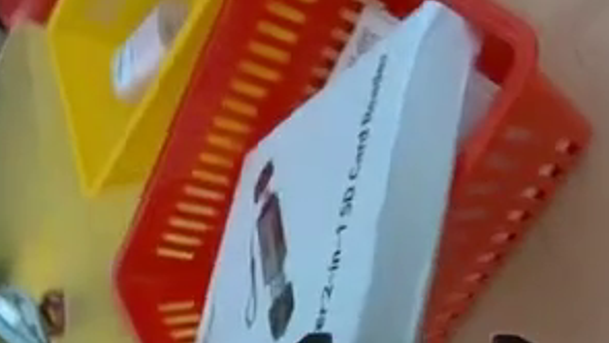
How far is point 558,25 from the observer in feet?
0.613

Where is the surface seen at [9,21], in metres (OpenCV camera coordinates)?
(-0.212, -0.106, 0.503)

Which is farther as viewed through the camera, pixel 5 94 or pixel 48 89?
pixel 5 94

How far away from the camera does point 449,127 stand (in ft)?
0.442

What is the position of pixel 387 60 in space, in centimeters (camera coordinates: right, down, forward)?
(1.8, -2.4, 14.9)

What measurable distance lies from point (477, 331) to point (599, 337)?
37mm

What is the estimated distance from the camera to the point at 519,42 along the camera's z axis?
0.446 ft

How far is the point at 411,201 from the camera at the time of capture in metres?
0.129

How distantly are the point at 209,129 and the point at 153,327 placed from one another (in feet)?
0.238

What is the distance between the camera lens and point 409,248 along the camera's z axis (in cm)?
12.6

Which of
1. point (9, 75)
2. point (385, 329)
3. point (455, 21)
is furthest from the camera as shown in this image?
point (9, 75)

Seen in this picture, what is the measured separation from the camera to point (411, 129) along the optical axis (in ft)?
0.436

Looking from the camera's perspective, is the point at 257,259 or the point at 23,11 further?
the point at 23,11

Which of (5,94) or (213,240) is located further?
(5,94)

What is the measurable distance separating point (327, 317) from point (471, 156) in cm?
4.5

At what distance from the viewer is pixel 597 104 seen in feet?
0.571

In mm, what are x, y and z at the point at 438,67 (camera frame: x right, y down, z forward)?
(27, -21, 138)

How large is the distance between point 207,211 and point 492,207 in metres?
0.114

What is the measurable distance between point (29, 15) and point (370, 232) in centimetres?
42.2

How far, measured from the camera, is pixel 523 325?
0.584 ft

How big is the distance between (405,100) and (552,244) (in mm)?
71

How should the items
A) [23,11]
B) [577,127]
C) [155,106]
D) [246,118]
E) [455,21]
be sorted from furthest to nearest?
[23,11]
[155,106]
[246,118]
[577,127]
[455,21]

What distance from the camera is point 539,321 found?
0.175 m
